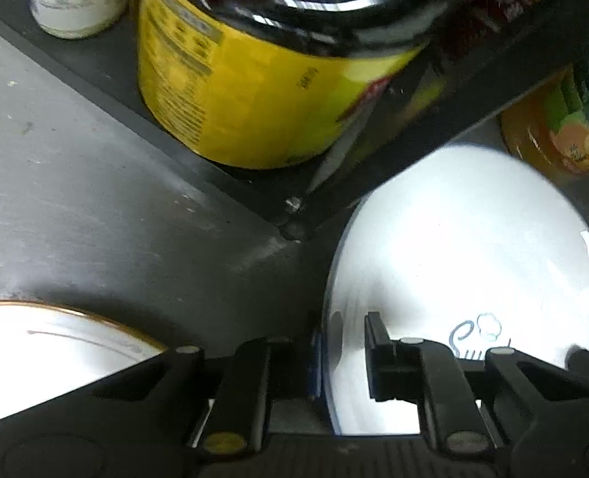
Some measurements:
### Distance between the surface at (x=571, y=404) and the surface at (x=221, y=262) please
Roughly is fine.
Just about 15 cm.

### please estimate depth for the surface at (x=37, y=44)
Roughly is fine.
Looks like 16 cm.

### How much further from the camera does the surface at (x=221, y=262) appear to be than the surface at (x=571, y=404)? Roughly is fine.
By about 12 cm.

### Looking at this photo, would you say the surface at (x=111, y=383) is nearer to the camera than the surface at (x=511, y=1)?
Yes.

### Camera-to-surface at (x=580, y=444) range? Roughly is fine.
I'd estimate 5 cm.

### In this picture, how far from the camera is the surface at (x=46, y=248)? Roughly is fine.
Maybe 16 cm.

